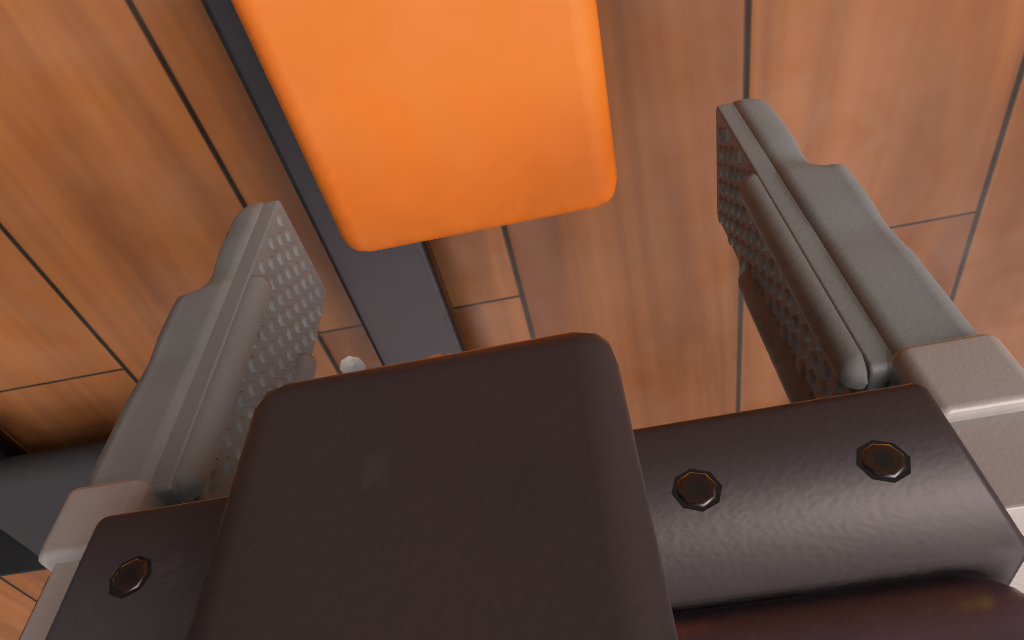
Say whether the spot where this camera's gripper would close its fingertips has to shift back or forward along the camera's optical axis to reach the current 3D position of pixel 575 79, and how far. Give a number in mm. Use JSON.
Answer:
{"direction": "forward", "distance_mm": 27}

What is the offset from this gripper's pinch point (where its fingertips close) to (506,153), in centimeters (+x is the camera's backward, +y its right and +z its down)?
(-4.1, 0.0, -2.2)

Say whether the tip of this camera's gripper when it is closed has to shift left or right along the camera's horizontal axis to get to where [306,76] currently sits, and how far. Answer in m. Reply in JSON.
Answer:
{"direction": "left", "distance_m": 0.052}

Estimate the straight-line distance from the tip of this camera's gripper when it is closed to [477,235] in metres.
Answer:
0.14

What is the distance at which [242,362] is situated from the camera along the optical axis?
117 millimetres

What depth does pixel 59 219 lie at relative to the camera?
280 mm

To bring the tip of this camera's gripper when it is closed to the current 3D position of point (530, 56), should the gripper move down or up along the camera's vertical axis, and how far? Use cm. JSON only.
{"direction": "up", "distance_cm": 4.3}

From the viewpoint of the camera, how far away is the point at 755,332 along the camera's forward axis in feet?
1.12

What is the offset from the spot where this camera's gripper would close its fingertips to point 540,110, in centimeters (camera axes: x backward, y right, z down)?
(-3.3, 1.0, -3.2)

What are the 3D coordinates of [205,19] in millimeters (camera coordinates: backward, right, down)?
(-230, -102, -100)

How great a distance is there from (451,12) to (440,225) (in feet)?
0.21

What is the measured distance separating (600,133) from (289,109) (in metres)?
0.09

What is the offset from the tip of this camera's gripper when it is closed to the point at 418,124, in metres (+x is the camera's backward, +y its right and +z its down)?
(-0.034, -0.024, -0.028)

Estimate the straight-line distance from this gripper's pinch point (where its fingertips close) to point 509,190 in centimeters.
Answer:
5.2

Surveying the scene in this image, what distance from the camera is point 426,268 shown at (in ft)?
0.92

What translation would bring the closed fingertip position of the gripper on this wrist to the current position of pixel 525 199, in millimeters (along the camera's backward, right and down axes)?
(-52, 6, -11)

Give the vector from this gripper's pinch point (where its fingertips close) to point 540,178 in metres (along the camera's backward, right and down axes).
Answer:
(-0.047, 0.010, -0.016)

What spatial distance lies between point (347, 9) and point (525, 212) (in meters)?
0.07

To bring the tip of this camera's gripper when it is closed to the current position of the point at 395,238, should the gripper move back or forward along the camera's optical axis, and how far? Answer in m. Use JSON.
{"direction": "forward", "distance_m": 0.061}

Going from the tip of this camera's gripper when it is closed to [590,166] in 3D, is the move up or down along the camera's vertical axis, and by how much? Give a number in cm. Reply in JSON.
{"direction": "up", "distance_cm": 1.9}
